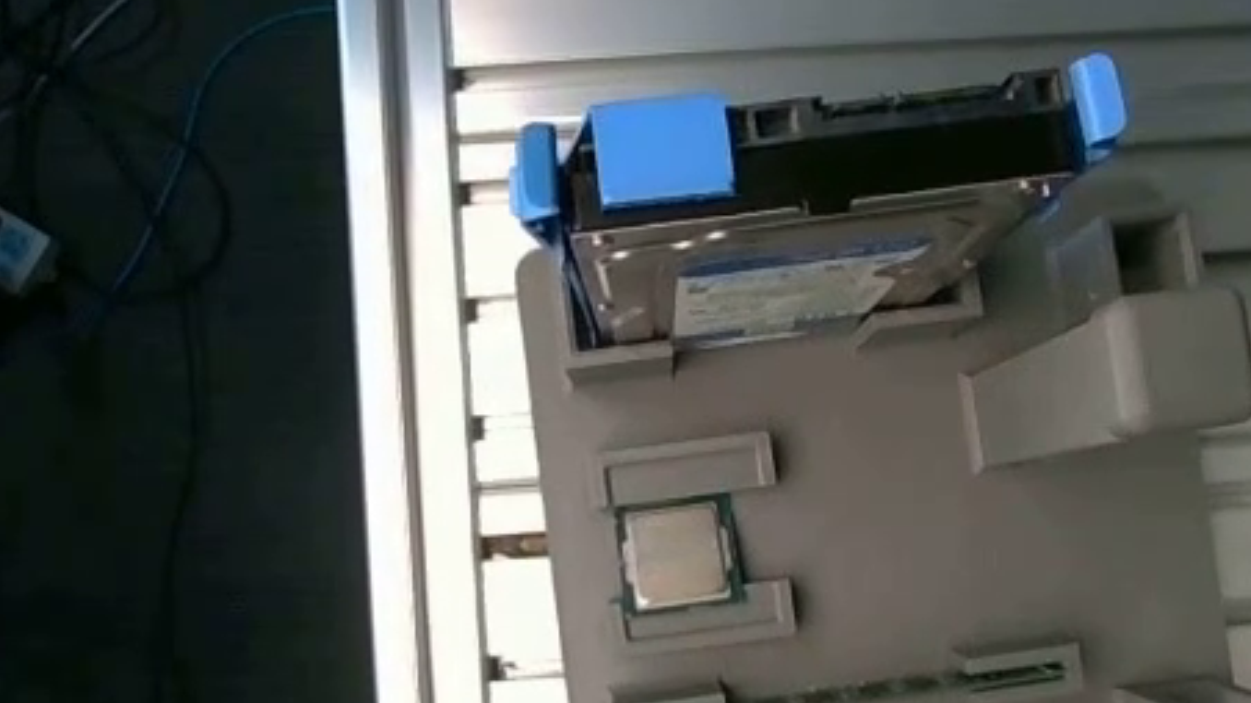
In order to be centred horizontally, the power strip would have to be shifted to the right.
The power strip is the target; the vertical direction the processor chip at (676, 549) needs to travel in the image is up.
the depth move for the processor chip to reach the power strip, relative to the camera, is farther
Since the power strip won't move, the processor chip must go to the left in the image to meet it.
